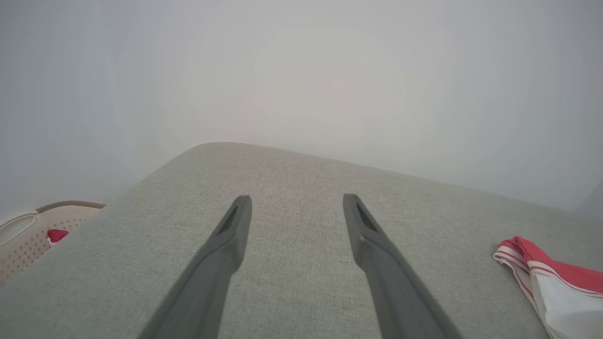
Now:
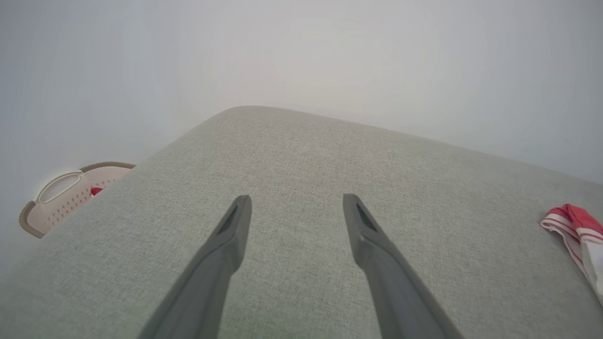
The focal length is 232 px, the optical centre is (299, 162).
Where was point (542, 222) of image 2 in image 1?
[494, 254]
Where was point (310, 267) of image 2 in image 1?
[272, 323]
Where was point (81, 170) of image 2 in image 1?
[37, 211]
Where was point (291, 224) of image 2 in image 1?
[254, 276]
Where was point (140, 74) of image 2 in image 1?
[105, 108]
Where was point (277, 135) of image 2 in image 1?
[243, 176]
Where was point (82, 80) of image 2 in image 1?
[41, 116]
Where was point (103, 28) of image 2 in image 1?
[67, 64]
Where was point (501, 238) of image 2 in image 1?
[456, 275]
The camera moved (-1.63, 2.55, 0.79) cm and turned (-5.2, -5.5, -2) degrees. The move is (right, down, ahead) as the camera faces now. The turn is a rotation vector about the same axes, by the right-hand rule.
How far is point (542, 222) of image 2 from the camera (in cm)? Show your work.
Match in image 1: (494, 254)
Lens distortion: too large to triangulate
Depth by eye ≈ 22.0 cm
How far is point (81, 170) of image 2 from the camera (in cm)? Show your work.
Match in image 1: (37, 211)
Lens distortion: too large to triangulate
Depth by eye ≈ 58.5 cm
